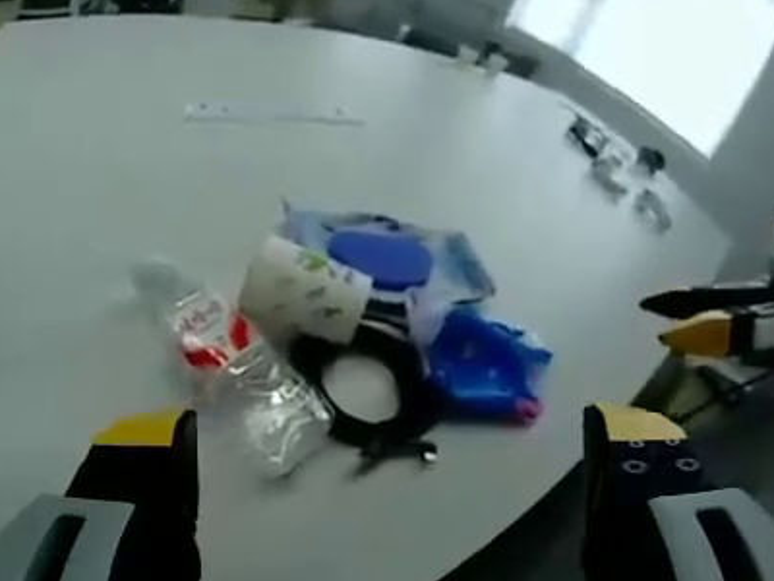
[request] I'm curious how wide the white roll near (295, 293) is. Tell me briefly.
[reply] About 7.9 cm, judging by the image.
